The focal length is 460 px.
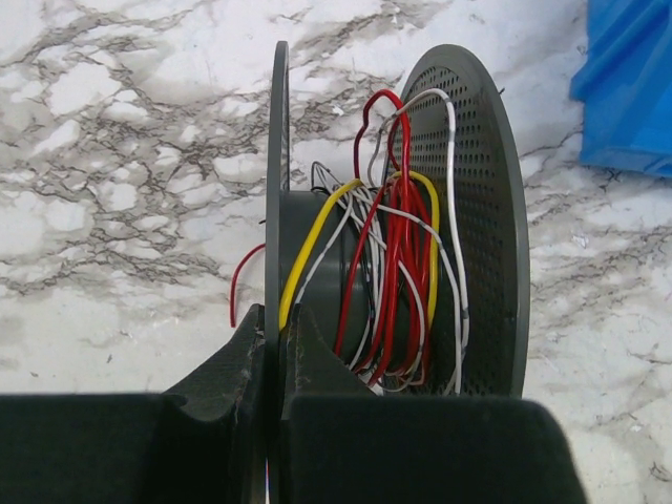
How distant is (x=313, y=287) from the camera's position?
16.9cm

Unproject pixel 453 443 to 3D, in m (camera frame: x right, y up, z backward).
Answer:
(0.008, -0.013, -0.032)

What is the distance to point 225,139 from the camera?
0.335 m

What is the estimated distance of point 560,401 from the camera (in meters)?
0.302

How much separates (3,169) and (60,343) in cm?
14.4

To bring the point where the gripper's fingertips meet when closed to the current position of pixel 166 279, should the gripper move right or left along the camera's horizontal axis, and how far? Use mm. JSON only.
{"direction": "left", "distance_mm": 103}

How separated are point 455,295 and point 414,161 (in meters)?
0.065

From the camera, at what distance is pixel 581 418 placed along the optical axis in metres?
0.301

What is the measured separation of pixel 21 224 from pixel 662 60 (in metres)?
0.414

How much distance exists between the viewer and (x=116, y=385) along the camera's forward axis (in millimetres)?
301

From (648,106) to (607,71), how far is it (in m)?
0.053

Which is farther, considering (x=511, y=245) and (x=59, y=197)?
(x=59, y=197)

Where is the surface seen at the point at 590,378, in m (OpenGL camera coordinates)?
(0.165, -0.083, -0.305)

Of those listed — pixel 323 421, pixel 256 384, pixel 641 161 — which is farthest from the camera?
pixel 641 161

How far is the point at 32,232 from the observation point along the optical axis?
0.321 metres

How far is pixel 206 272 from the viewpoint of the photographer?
316 millimetres

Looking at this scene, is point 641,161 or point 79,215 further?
point 79,215

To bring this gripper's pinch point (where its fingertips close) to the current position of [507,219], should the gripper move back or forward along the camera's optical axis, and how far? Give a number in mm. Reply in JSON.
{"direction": "back", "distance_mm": 19}

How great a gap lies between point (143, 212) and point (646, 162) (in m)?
0.334

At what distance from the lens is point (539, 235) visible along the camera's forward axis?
0.323 metres

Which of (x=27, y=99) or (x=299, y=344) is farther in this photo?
(x=27, y=99)

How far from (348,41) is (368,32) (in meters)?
0.017

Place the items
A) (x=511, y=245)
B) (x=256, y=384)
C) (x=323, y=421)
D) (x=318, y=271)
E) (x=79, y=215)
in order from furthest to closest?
(x=79, y=215) > (x=318, y=271) > (x=511, y=245) > (x=256, y=384) > (x=323, y=421)

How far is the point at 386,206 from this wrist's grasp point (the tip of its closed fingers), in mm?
59

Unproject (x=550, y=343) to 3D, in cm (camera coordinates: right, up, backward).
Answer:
(14.1, -6.1, -30.9)

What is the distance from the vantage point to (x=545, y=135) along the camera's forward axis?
1.103 ft

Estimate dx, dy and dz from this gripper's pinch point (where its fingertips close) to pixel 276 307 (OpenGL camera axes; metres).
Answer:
(0.003, 0.007, 0.033)
